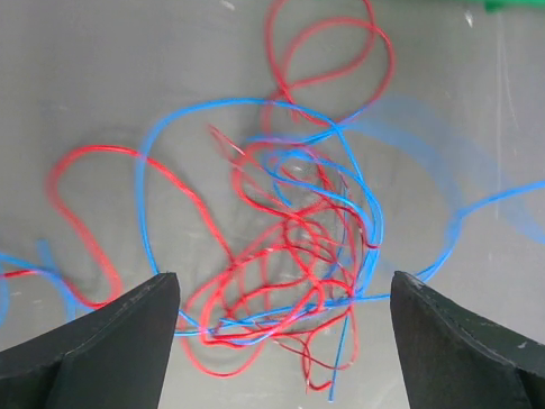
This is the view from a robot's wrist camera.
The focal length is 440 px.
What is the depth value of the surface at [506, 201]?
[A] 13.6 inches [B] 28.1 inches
A
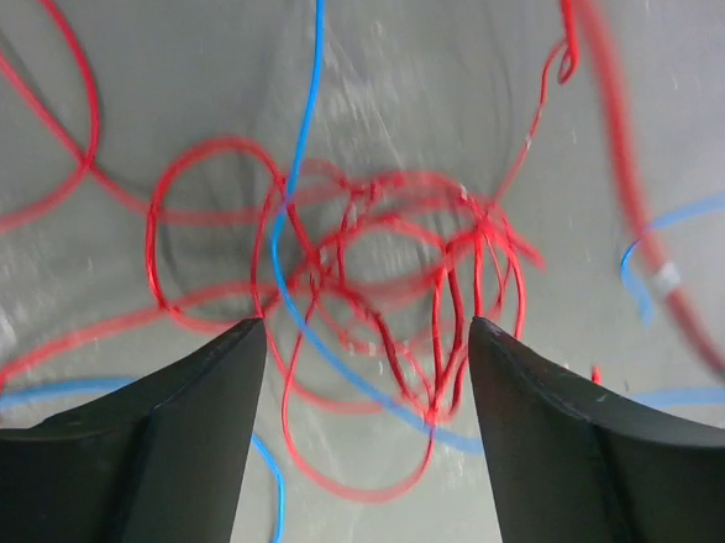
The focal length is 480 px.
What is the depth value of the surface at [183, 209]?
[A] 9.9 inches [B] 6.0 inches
B
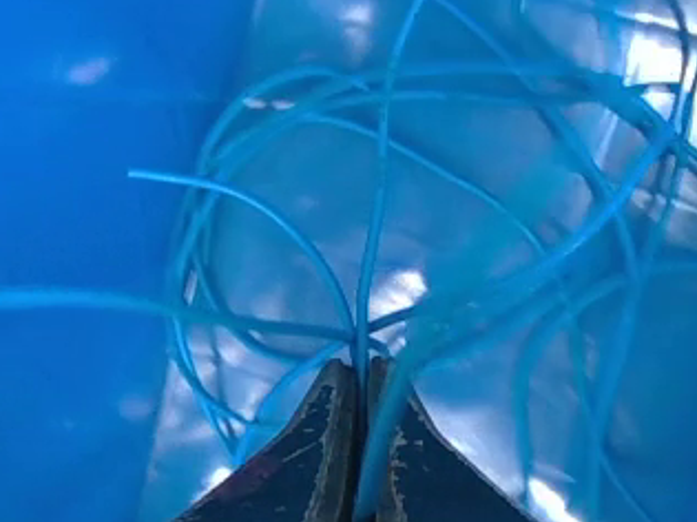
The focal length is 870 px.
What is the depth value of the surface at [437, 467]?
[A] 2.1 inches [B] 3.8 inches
B
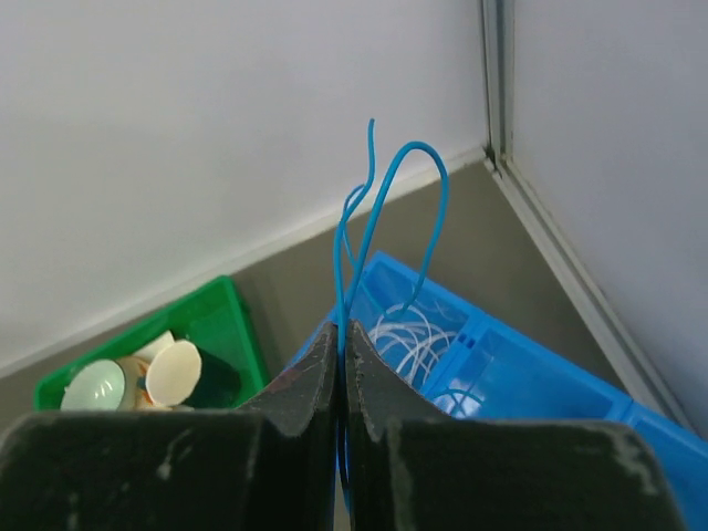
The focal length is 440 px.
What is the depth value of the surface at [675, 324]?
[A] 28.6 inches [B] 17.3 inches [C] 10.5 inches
B
